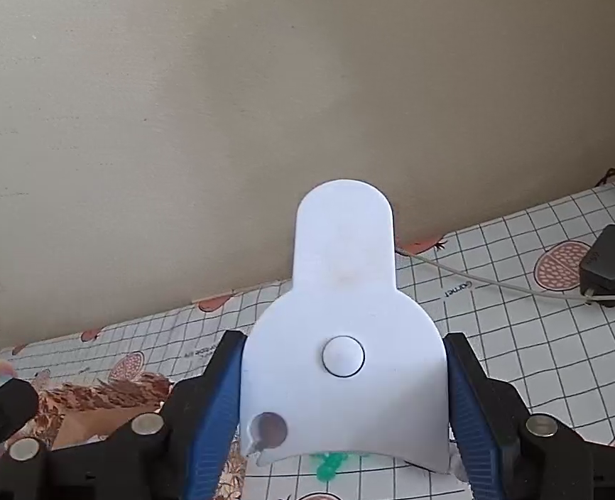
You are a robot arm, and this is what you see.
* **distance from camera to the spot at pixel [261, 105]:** 0.490 metres
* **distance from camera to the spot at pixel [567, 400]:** 0.283 metres
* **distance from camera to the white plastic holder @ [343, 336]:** 0.108 metres
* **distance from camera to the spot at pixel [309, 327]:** 0.111 metres
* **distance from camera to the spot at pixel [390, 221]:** 0.123 metres
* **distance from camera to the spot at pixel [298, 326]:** 0.111 metres
